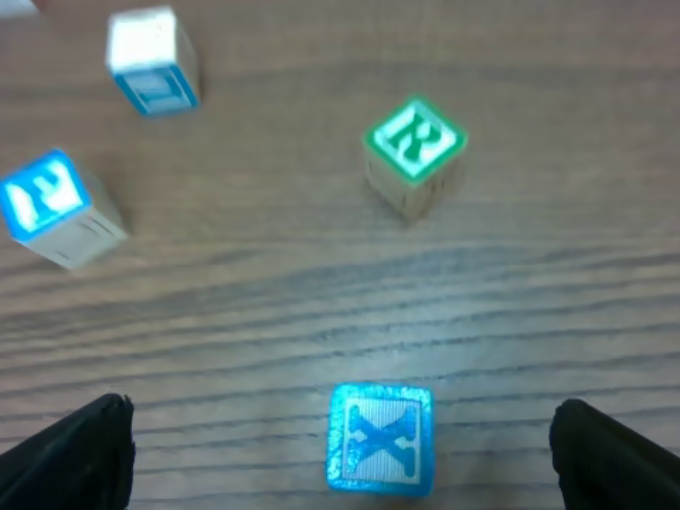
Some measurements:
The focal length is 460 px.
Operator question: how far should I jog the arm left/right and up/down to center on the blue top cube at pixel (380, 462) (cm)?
Move the gripper 0.7 cm right and 3.7 cm down.
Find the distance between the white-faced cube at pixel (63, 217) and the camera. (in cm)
Around 16.9 cm.
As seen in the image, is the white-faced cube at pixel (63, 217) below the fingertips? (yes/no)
No.
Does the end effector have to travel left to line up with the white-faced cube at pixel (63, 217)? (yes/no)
yes
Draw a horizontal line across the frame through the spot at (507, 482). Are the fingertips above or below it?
The fingertips appear above the spot at (507, 482) in the frame.
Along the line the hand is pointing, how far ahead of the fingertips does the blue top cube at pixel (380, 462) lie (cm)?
2.2 cm forward.
